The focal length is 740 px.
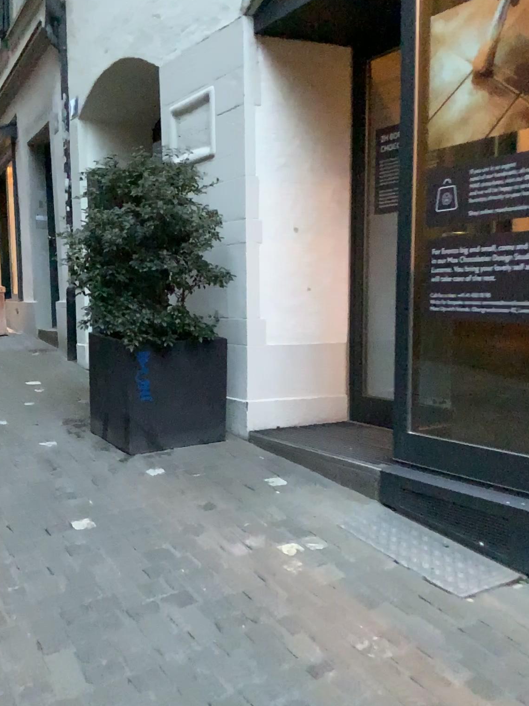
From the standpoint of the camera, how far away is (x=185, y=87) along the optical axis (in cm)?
461

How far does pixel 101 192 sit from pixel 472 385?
7.02ft

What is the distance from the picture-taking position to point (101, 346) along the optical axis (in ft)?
13.8

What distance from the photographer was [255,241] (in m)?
4.23

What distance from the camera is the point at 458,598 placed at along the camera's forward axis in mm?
2471

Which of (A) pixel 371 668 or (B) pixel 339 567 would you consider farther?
(B) pixel 339 567

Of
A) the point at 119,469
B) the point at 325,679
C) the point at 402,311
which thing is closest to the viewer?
the point at 325,679

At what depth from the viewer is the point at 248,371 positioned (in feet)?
14.0

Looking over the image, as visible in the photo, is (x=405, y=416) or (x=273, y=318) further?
(x=273, y=318)

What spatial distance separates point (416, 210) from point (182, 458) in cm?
172

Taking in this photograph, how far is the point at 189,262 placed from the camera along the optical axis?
154 inches

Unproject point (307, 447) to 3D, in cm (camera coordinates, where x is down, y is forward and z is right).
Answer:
(50, 387, 23)

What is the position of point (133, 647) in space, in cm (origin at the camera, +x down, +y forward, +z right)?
(86, 214, -38)

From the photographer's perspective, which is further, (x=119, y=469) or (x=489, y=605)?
(x=119, y=469)

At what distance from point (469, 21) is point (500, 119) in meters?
0.42

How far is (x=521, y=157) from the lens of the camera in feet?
8.91

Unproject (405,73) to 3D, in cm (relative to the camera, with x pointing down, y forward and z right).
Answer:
(-118, 319, 60)

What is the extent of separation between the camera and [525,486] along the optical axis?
2748 mm

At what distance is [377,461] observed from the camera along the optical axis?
11.5ft

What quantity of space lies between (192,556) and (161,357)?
147 centimetres

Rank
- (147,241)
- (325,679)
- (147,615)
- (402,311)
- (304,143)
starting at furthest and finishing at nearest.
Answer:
(304,143)
(147,241)
(402,311)
(147,615)
(325,679)

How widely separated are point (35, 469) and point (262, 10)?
2668 millimetres

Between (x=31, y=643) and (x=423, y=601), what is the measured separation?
1246 millimetres
